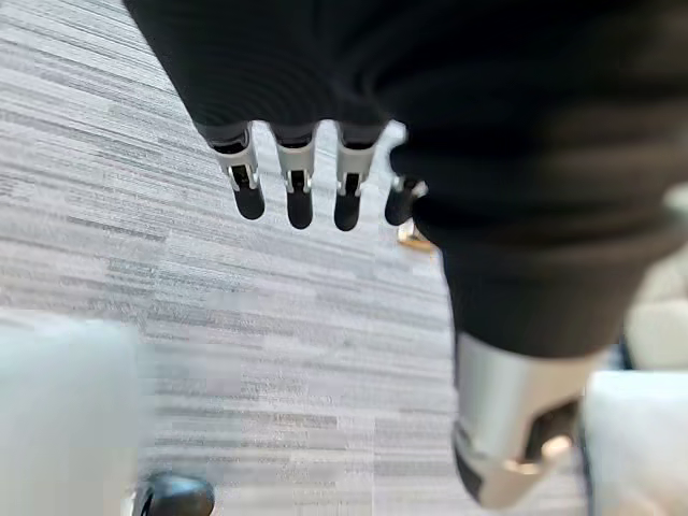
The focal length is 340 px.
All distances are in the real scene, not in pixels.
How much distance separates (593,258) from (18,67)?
0.921m

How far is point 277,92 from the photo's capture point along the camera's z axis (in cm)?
8.0

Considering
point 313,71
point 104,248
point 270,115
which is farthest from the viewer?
point 104,248

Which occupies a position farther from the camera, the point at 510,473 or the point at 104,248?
the point at 104,248

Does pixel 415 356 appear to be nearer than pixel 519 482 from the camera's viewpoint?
No

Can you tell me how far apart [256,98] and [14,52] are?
865 mm

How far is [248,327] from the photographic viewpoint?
640 mm

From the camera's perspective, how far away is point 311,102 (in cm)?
8.4

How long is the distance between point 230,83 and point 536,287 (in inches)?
3.05

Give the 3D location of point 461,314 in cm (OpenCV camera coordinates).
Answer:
(2.2, 0.7, 6.6)

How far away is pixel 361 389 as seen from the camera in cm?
70.8

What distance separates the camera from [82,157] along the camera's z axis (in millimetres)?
612

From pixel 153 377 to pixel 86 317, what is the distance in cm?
14.7

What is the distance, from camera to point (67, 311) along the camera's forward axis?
55.0 centimetres

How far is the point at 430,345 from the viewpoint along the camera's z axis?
0.797m

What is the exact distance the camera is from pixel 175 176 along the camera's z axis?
0.671m

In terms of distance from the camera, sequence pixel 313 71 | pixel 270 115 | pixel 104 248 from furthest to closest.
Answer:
pixel 104 248
pixel 270 115
pixel 313 71

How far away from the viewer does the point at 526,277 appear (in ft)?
0.170

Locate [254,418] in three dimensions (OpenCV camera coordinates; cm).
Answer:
(-17.5, 25.6, 61.3)

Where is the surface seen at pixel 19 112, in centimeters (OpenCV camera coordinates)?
(-58.0, -29.0, 58.6)

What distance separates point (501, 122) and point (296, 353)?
656 millimetres

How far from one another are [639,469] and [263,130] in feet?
3.916

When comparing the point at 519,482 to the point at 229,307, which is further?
the point at 229,307
